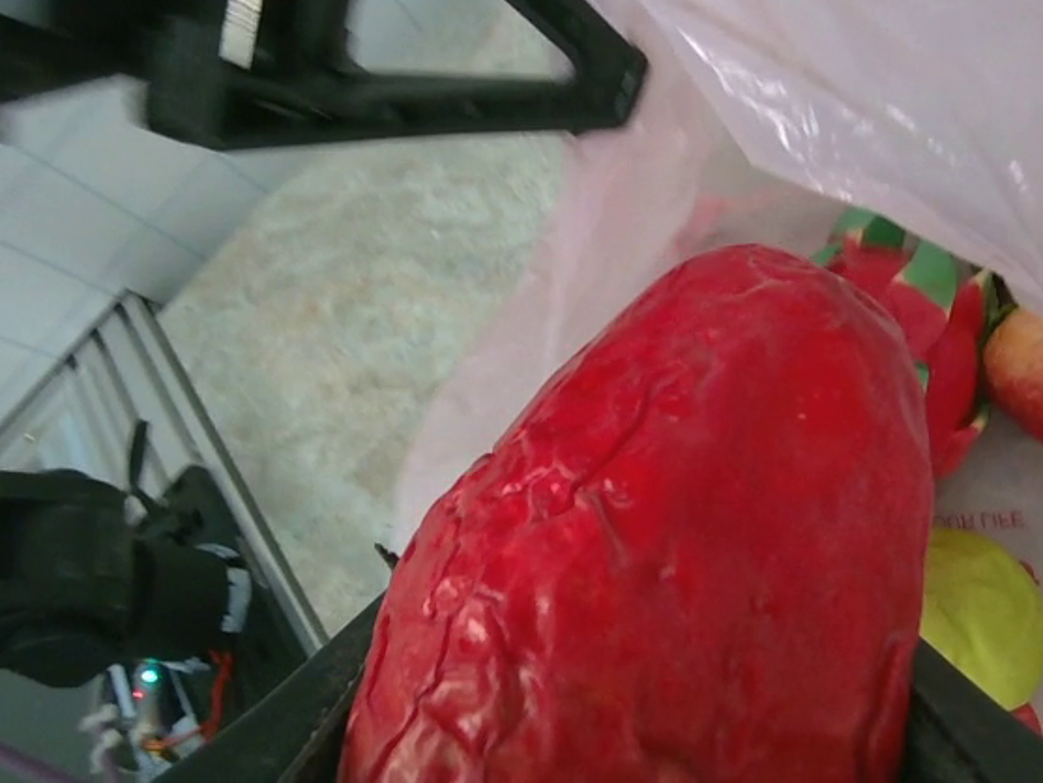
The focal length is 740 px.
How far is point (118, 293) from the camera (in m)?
0.61
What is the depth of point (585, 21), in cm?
13.7
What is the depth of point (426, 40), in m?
0.60
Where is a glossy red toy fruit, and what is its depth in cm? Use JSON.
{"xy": [675, 540], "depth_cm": 6.2}
